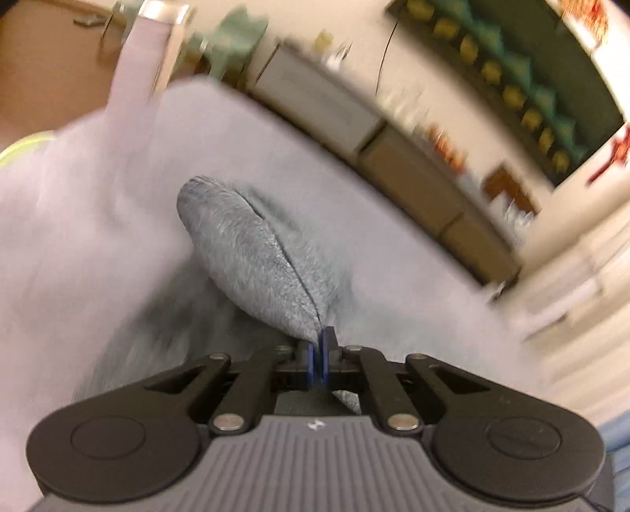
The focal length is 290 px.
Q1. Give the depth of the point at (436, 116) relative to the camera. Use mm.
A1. 1440 mm.

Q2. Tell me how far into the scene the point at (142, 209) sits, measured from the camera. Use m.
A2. 0.254 m.

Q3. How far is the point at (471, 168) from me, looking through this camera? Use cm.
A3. 157.3 cm.

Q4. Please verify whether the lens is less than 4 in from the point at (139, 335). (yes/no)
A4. No.

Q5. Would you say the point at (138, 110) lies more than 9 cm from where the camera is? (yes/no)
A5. Yes.

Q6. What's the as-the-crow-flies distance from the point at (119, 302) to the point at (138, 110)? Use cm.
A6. 19.8 cm.

